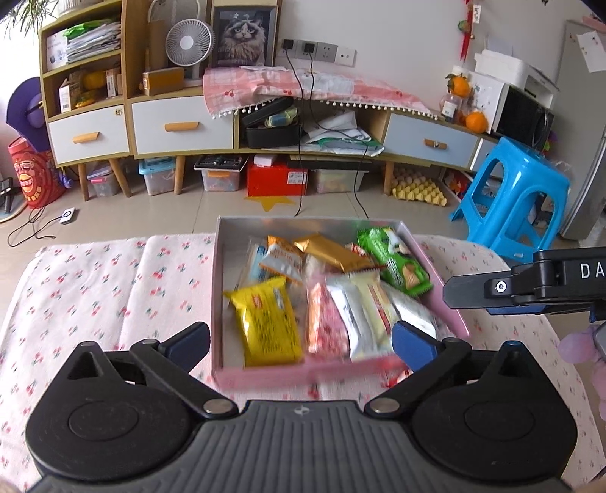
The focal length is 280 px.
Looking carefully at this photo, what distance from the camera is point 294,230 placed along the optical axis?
1.157ft

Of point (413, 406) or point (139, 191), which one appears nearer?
point (413, 406)

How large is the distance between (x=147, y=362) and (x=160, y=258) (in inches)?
11.11

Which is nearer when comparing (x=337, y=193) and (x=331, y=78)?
(x=331, y=78)

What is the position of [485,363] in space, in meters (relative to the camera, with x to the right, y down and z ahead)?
(0.063, 0.036, 0.075)

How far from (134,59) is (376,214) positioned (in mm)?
1073

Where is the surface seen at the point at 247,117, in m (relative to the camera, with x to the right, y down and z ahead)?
(-0.175, -0.460, 0.834)

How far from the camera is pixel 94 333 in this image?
233 mm

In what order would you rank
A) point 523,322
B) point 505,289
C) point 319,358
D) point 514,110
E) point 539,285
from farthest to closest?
point 514,110 → point 523,322 → point 319,358 → point 505,289 → point 539,285

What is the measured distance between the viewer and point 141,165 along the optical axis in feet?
3.00

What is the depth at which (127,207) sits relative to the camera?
93.1 centimetres

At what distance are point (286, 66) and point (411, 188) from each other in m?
0.76

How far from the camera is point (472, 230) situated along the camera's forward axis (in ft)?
2.94

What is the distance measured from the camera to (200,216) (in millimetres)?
929

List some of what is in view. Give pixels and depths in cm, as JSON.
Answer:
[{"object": "red box", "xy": [277, 178], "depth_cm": 101.1}, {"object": "long low cabinet", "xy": [182, 125], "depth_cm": 80.3}, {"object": "cherry-print cloth", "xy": [95, 288], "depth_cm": 27.5}, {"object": "blue plastic stool", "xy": [519, 193], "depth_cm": 70.8}, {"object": "yellow packet", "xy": [265, 326], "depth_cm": 24.0}, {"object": "pink box", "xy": [265, 379], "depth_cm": 20.7}]

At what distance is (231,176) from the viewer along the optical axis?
1.00 meters

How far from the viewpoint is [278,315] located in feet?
0.82

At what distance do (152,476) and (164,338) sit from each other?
24.2cm
